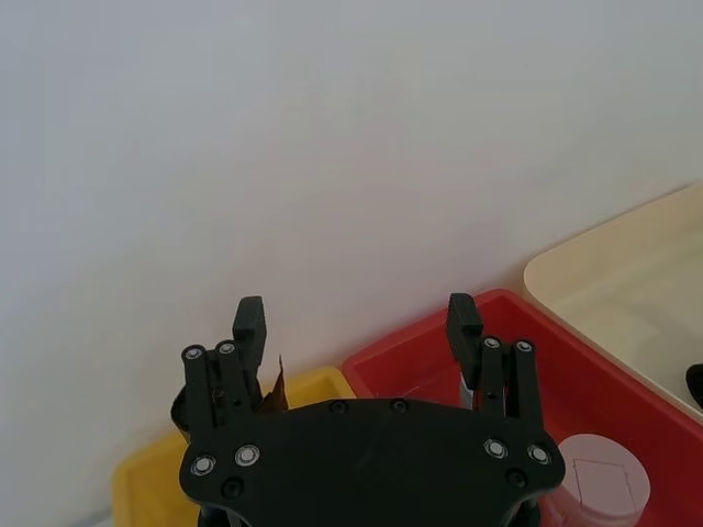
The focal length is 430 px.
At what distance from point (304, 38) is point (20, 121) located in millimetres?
160

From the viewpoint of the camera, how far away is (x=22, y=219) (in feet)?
0.748

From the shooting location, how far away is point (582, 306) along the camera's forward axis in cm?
49.8

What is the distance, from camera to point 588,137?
1.399ft

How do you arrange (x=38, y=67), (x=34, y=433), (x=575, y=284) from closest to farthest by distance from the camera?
(x=38, y=67) < (x=34, y=433) < (x=575, y=284)

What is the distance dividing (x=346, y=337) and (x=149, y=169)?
0.218m

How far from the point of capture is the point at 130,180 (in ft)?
0.808

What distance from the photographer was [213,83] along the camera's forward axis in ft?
0.815

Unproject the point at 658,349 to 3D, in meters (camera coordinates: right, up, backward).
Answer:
(0.318, -0.087, -0.442)

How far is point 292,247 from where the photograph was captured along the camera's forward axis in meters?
0.320

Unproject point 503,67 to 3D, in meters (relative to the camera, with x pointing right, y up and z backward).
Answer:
(0.123, 0.159, -0.344)

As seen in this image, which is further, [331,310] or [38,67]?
[331,310]

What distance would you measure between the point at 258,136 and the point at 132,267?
0.372ft

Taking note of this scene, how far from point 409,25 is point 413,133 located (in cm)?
7.4

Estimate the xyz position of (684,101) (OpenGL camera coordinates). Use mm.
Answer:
(365, 179, -467)

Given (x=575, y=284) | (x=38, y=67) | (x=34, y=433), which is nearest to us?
(x=38, y=67)

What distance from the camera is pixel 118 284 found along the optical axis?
26.7cm

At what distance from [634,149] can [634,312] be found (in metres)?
0.182

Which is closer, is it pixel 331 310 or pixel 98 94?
pixel 98 94

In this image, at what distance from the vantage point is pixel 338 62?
0.279 meters

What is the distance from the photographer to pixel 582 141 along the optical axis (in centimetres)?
42.6

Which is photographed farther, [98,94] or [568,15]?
[568,15]

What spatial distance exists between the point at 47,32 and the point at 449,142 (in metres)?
0.270
